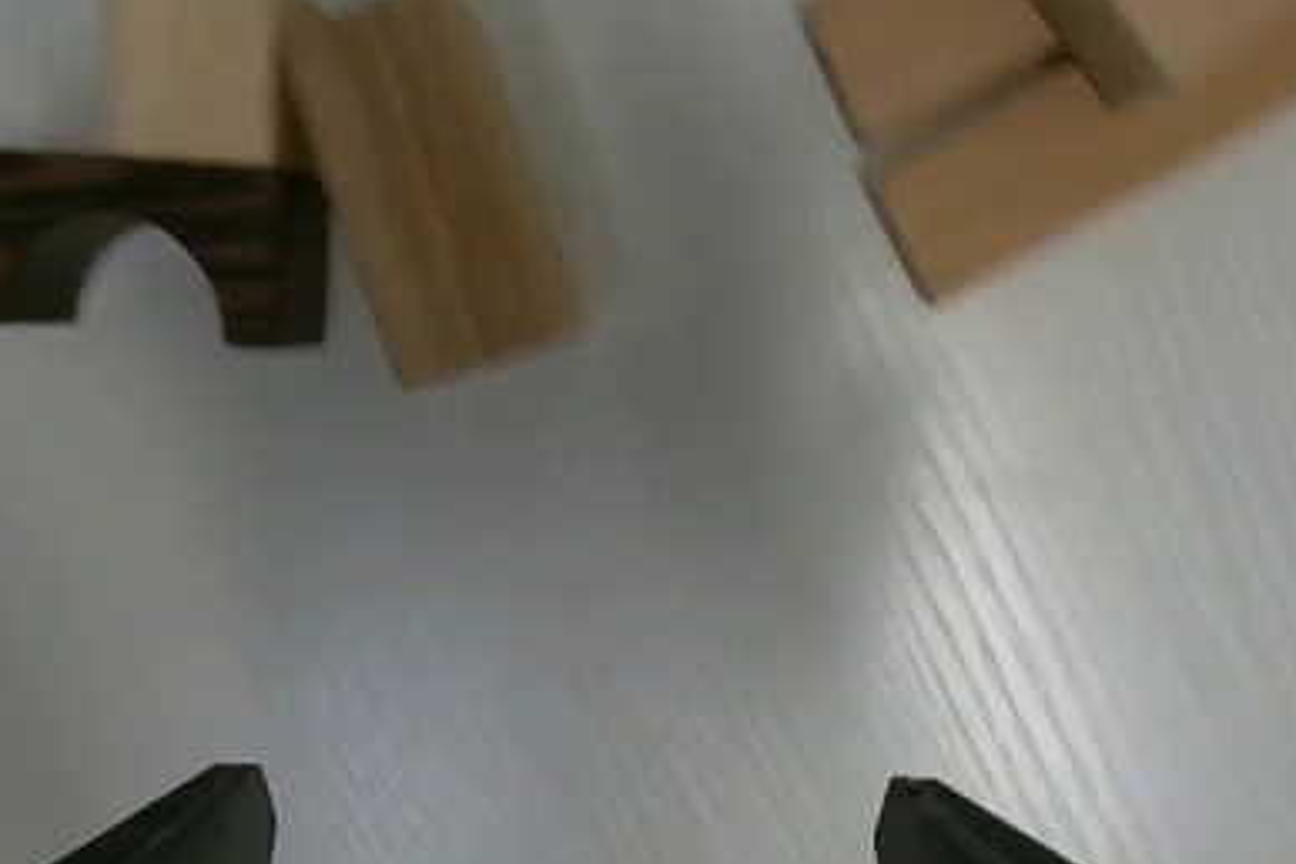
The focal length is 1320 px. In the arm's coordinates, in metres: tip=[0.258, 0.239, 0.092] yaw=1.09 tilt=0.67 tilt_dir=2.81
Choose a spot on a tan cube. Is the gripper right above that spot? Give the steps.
Tan cube: at (195, 88)
Going straight down, the gripper lands at: (631, 631)
Gap right in the image ≈ -0.070 m
Gap up in the image ≈ 0.095 m
Image right, in the arm's axes = (cos(yaw), sin(yaw)) = (cos(1.09), sin(1.09)) = (0.462, 0.887)
Image up, in the arm's axes = (-sin(yaw), cos(yaw)) = (-0.887, 0.462)
Move = gap right * image right + gap up * image up = -0.070 * (0.462, 0.887) + 0.095 * (-0.887, 0.462) = (-0.117, -0.018) m
New position = tip + move = (0.258, 0.239) + (-0.117, -0.018) = (0.141, 0.221) m
Distance to move = sqrt((-0.117)^2 + (-0.018)^2) = 0.118 m
Lined up (within 0.02 m)? 0.118 >= 0.02, so no
